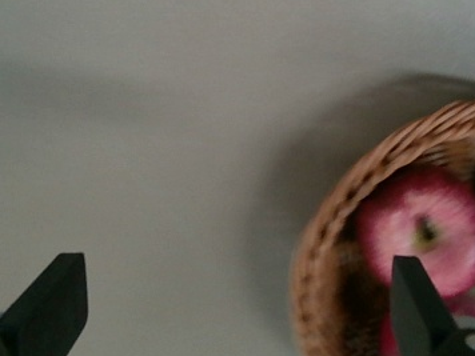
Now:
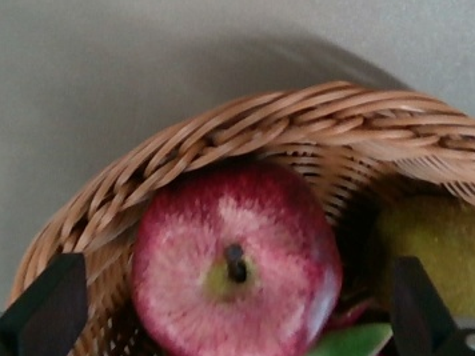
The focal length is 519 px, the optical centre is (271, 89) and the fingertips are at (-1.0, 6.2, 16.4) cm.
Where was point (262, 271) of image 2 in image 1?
[442, 229]
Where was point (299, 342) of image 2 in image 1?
out of view
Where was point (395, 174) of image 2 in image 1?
out of view
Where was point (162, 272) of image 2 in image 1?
[384, 245]
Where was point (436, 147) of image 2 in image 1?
out of view
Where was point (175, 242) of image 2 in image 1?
[385, 225]
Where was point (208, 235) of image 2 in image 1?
[404, 216]
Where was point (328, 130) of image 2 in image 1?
[454, 134]
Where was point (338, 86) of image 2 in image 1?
[452, 105]
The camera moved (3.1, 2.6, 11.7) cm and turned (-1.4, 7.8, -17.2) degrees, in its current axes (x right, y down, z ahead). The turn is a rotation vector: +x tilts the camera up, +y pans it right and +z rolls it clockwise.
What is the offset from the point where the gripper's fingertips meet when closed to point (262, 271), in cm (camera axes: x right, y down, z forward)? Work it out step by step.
In image 1: (442, 229)
Lens distortion: small
Corrected for the turn = (442, 229) rotated by (1.4, -7.8, 17.2) degrees = (322, 244)
Parallax in x = 322 − 262 = 60 px
Pixels from centre = 322 − 271 = 51 px
Depth = (focal length × move right − pixels from centre × move ahead) ÷ parallax = (519 × 3.1 − 51 × 11.7) ÷ 60 = (1608.9 − 596.7) ÷ 60 = 1012.2 ÷ 60 = 16.9 cm
Right of the camera = (x − centre x) × depth ÷ focal length = (262 − 271) × 16.9 ÷ 519 = -0.3 cm
Down from the camera = (y − centre y) × depth ÷ focal length = (271 − 89) × 16.9 ÷ 519 = 5.9 cm
From the fingertips = (right, down, depth) − fingertips = (-0.3, 5.9, 16.9) − (-1.0, 6.2, 16.4) = (0.7, -0.3, 0.5) cm
If I closed now, would that point be between the fingertips? yes
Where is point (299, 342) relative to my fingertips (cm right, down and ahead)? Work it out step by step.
In image 1: out of view, so can't triangulate
Estimated depth ≈ 16.3 cm
Right of the camera = (x − centre x) × depth ÷ focal length = (299 − 271) × 16.3 ÷ 519 = 0.9 cm
Down from the camera = (y − centre y) × depth ÷ focal length = (342 − 89) × 16.3 ÷ 519 = 7.9 cm
From the fingertips = (right, down, depth) − fingertips = (0.9, 7.9, 16.3) − (-1.0, 6.2, 16.4) = (1.9, 1.7, -0.1) cm
If I closed now, would that point be between the fingertips? maybe
